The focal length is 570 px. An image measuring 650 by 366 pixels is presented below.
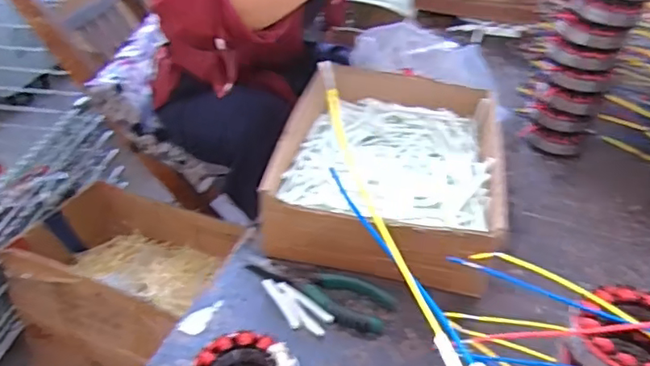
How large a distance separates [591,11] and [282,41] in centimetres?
46.4

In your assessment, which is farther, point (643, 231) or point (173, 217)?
point (173, 217)

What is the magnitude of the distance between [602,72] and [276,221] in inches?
19.10

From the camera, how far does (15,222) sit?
41.15 inches

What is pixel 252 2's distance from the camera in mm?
667

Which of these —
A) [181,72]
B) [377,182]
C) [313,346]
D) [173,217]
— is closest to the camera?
[313,346]

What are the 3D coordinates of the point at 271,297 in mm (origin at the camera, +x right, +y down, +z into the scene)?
(-53, 113, 564)

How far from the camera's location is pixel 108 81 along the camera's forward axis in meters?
1.037

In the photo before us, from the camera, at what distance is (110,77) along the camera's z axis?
1.045 metres

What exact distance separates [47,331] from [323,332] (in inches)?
28.79

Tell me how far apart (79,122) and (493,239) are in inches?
37.41

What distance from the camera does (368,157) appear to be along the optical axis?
27.05 inches

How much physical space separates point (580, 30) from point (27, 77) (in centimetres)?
166.1

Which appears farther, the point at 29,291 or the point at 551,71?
the point at 29,291

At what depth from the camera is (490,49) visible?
1.096 metres

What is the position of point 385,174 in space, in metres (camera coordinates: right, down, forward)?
(0.067, -0.009, 0.637)

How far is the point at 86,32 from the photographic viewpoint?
1.106 m

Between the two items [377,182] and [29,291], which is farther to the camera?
[29,291]

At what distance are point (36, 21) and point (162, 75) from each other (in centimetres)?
22.4

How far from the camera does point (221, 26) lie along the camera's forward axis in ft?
2.207

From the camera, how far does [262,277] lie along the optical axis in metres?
0.581

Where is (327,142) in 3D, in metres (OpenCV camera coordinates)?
(0.002, -0.050, 0.710)

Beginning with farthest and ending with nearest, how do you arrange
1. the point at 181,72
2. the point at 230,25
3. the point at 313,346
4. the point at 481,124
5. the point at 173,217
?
1. the point at 173,217
2. the point at 181,72
3. the point at 481,124
4. the point at 230,25
5. the point at 313,346
